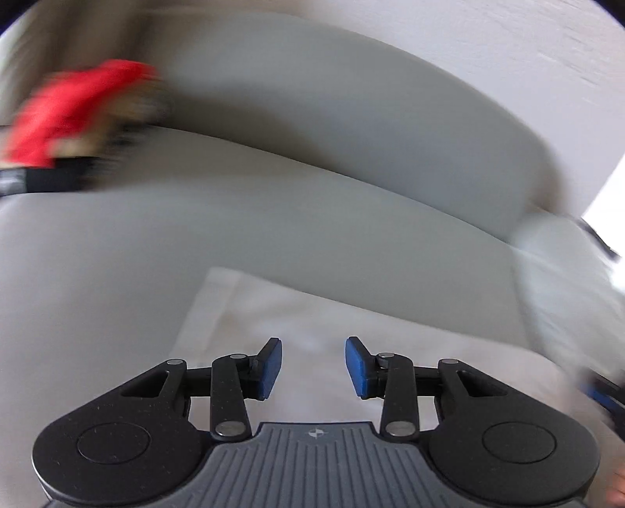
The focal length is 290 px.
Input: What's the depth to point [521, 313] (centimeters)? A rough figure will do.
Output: Point [521, 313] sits about 36 centimeters away.
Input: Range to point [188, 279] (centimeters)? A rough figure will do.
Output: About 24 centimeters.
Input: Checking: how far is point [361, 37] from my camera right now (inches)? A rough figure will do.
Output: 15 inches or so.
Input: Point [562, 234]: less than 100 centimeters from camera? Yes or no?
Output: yes
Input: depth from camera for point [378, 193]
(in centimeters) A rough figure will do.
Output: The depth is 44 centimeters.
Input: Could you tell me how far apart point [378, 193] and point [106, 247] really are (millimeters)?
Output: Looks like 384 millimeters.
